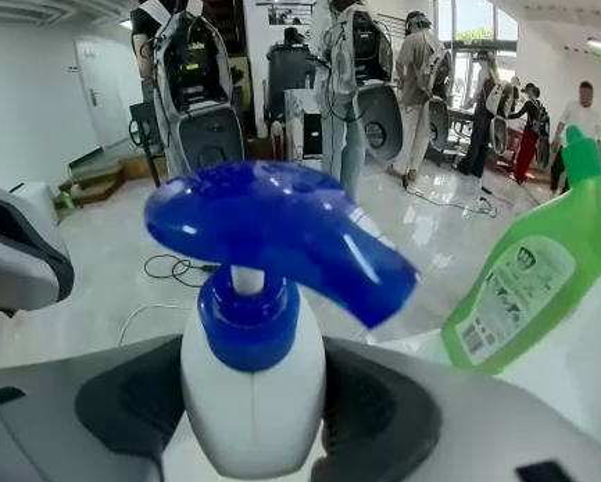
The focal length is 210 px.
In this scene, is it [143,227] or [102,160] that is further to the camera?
[102,160]

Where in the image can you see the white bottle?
(250,407)

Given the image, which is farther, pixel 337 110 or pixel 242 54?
pixel 242 54

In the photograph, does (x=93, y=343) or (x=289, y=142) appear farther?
(x=289, y=142)

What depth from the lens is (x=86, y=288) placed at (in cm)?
83.2

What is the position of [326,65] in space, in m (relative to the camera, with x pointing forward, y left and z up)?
(1.025, -0.195, 1.007)

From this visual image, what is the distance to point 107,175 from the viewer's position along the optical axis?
5.829 ft

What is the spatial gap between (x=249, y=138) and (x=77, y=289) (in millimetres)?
2175

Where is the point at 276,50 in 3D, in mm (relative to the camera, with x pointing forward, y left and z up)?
(1860, 166, 2126)

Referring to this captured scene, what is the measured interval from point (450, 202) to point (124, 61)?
6274mm

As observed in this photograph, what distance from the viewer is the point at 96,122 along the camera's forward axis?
2253 millimetres

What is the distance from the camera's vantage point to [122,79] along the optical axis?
2.770 m

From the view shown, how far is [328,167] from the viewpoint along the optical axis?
142.5cm

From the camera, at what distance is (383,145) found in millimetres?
1241

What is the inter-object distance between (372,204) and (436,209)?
1.955ft

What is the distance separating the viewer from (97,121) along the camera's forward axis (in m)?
2.281

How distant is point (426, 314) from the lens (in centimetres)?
93.6

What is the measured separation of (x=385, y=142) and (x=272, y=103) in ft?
5.507
